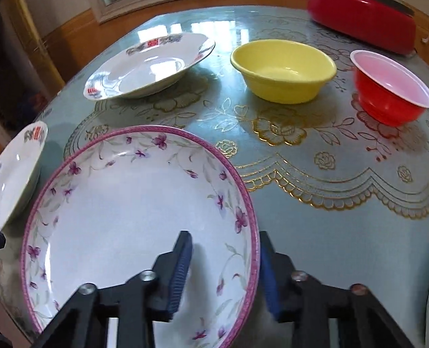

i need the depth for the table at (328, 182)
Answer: about 0.15 meters
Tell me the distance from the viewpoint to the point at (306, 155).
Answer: about 0.17 meters
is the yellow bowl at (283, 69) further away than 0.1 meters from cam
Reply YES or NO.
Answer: YES
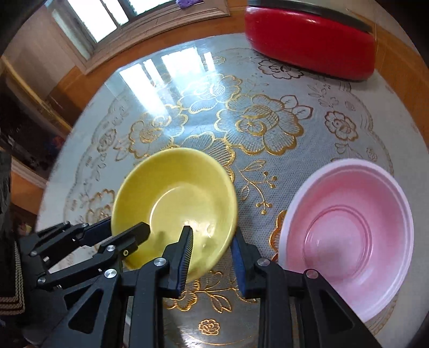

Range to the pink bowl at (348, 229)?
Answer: about 0.12 meters
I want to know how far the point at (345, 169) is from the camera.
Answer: about 0.10 meters
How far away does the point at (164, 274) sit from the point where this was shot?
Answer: about 0.07 meters
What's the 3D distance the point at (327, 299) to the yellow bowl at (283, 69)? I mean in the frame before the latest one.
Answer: about 0.27 meters
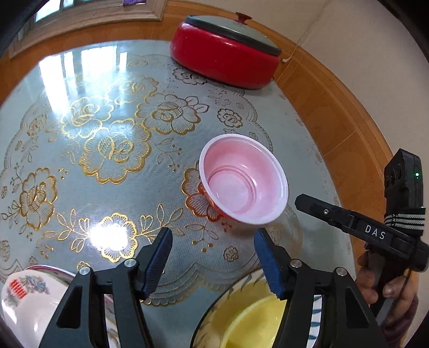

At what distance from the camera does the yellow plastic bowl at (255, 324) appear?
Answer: about 0.12 meters
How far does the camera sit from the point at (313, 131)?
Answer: about 1.06 meters
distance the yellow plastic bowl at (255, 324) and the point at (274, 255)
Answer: about 0.10 meters
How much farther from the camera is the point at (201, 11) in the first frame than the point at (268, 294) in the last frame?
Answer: 0.43 meters
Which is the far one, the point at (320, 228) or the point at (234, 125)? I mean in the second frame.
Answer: the point at (234, 125)
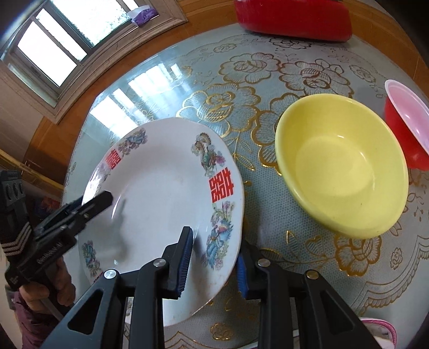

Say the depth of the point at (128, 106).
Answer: about 0.30 meters
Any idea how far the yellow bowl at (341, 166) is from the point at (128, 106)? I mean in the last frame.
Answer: about 0.39 meters
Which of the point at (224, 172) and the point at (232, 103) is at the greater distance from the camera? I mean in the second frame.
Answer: the point at (232, 103)
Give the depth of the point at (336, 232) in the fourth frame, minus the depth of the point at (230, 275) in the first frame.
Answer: -0.04 meters
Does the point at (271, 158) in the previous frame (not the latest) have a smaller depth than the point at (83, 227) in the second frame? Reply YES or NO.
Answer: NO
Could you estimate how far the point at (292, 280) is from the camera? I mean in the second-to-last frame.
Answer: about 0.07 meters
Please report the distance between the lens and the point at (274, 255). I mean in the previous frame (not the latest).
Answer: about 0.08 meters
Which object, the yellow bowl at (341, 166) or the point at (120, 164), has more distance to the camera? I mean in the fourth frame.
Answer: the point at (120, 164)
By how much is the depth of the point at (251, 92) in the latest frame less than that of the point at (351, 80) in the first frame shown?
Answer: 0.04 meters
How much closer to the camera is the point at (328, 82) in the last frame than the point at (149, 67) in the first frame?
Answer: 0.14 meters
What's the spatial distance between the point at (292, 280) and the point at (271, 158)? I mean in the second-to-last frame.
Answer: about 0.18 meters
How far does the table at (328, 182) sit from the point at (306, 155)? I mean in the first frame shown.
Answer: about 0.03 meters
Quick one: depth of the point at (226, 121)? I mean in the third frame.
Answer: about 0.31 meters
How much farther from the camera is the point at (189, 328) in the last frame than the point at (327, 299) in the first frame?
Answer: 0.05 meters
